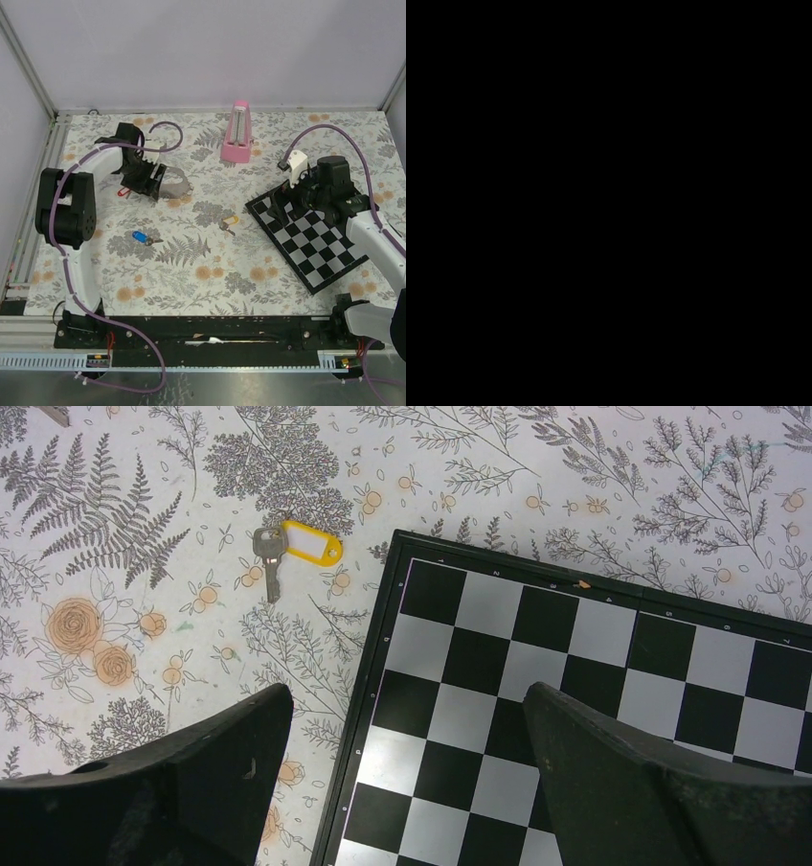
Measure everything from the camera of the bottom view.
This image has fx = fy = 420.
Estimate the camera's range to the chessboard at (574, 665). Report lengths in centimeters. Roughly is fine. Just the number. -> 25
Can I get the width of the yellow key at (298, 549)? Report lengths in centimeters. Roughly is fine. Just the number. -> 2
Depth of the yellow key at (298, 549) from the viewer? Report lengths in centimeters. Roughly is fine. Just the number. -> 28
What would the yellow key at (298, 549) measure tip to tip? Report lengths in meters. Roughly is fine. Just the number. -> 0.04
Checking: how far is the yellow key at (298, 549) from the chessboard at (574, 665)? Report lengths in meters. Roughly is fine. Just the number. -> 0.20
